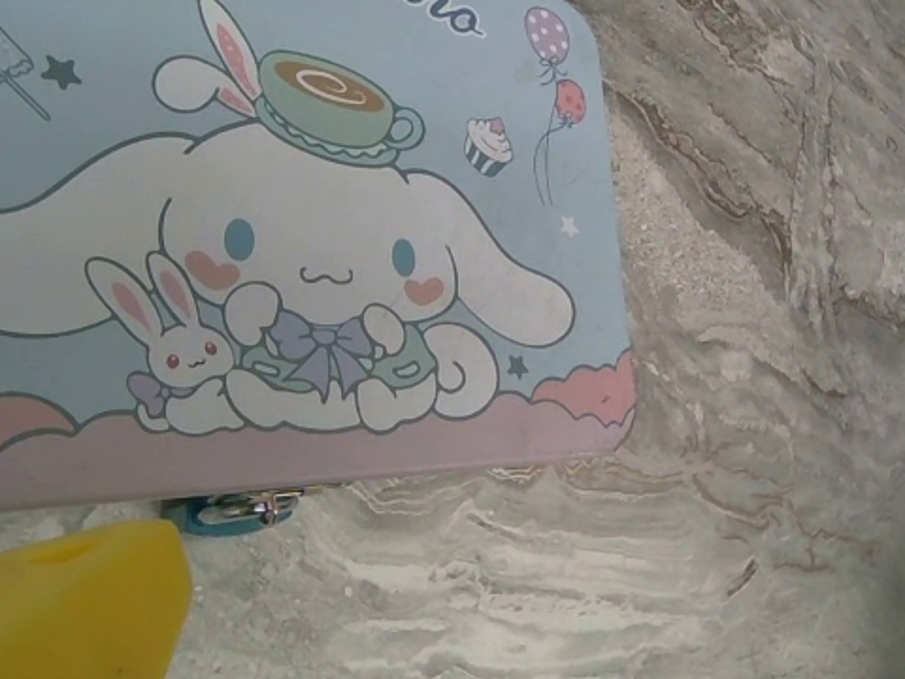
the tin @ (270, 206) lateral offset from the gripper axis:
Left: 56mm
remaining stroke from fingertips to the tin:
68mm
